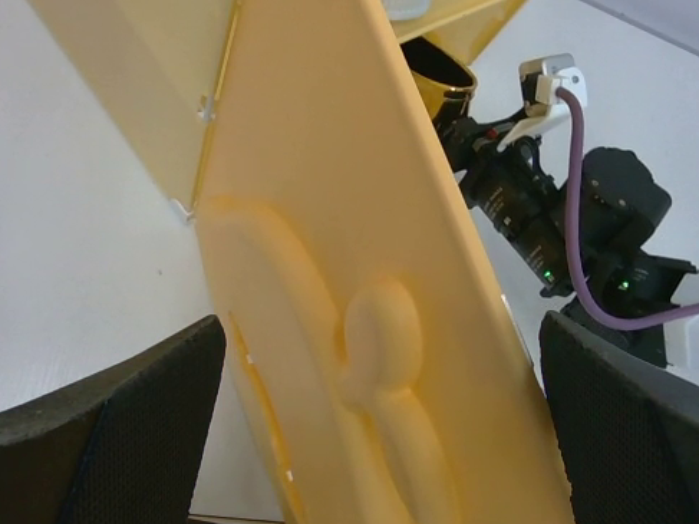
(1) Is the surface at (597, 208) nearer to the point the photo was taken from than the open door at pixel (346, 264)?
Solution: no
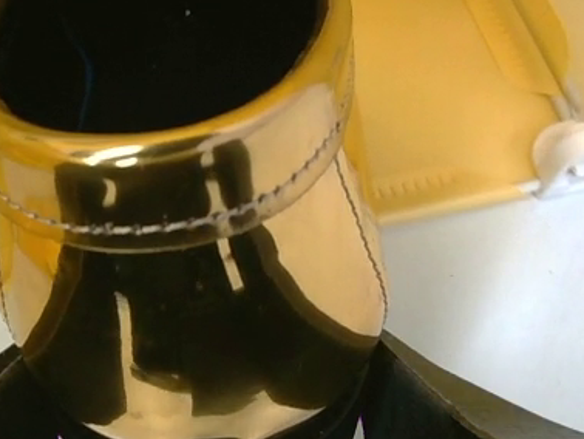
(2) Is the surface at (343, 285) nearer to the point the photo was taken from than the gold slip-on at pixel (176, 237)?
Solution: no
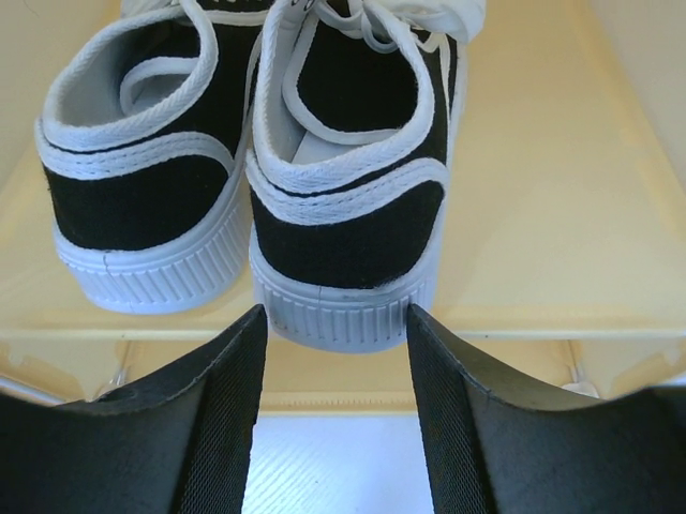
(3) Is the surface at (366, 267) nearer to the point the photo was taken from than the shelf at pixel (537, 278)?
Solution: yes
